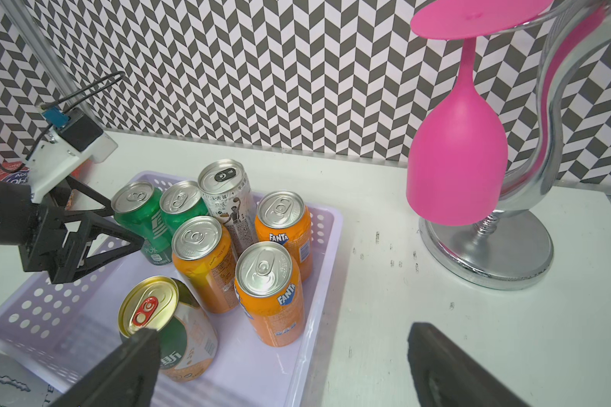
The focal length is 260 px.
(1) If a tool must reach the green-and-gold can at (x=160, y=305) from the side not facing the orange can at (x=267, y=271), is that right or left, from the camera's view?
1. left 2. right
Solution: 1.
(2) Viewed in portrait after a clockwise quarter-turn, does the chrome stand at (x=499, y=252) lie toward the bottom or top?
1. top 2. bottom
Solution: 2.
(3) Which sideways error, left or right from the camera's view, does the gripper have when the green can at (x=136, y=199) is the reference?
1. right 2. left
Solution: 1.
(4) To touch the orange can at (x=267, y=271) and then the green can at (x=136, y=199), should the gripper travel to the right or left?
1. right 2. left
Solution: 2.
